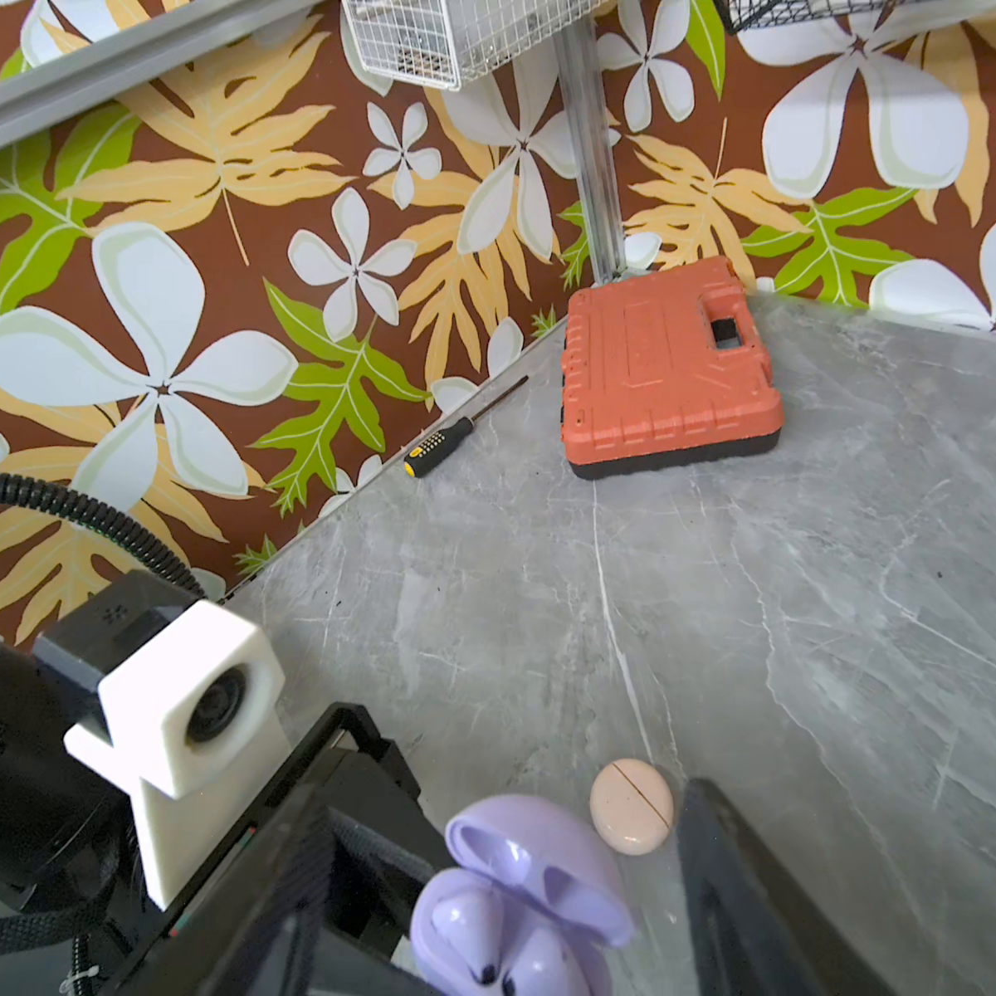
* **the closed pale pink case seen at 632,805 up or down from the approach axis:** Down.
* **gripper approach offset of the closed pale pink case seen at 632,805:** 161mm.
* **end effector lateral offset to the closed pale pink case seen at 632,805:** Right: 82mm.
